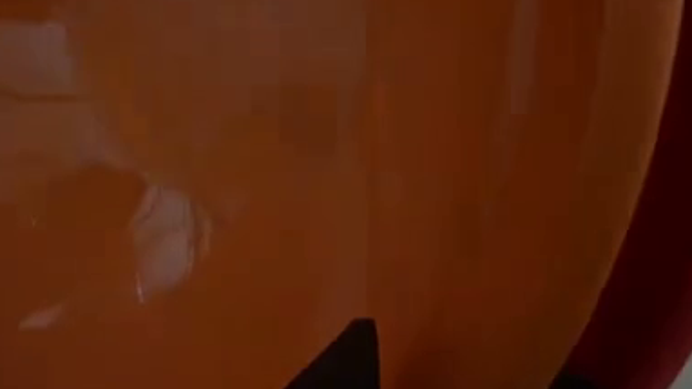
Question: Estimate how far pixel column 17, row 198 lies from pixel column 185, row 246 in the physical scene.
Answer: 4.8 cm

Question: Estimate how far pixel column 44, row 371 lies from pixel column 147, row 104 in the physical scene.
Answer: 7.5 cm

Question: Estimate how far pixel column 256, row 181 lies from pixel column 341, row 370 in the physical scene.
Answer: 8.4 cm

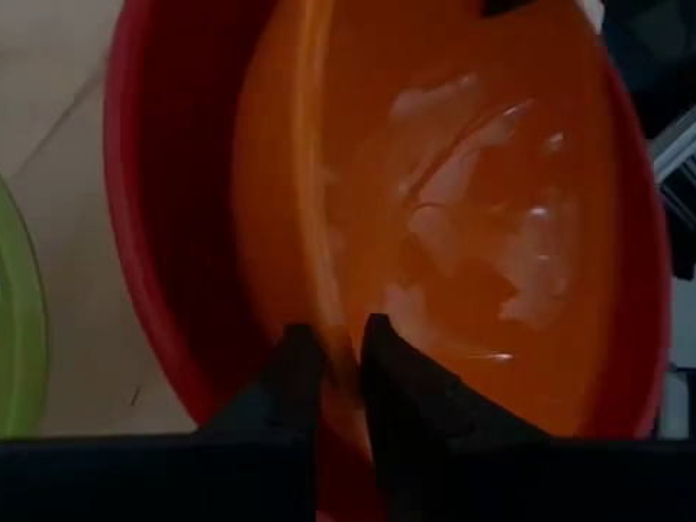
Question: Estimate how far pixel column 532, row 238 lies from pixel column 79, row 338 in the physical scene.
Answer: 20.3 cm

Question: Estimate how far pixel column 312, row 376 lies from pixel column 353, row 405 in the physical scene.
Answer: 2.7 cm

Question: Estimate how far pixel column 287, row 382 lies from pixel column 26, row 80 in the physical scene.
Answer: 20.3 cm

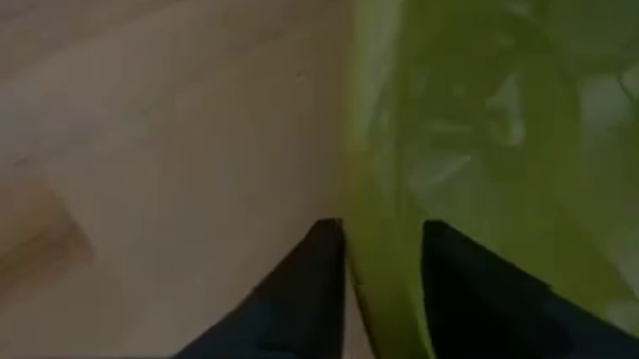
Question: Estimate how far pixel column 182, row 103 lies from pixel column 570, row 96 in the physical scene.
Answer: 10.4 cm

Question: Estimate how far pixel column 569, row 203 lies from pixel column 456, row 98 in the physical scene.
Answer: 4.1 cm

Question: Estimate how far pixel column 629, row 270 lies from pixel column 602, row 122 in the physical scene.
Answer: 4.0 cm

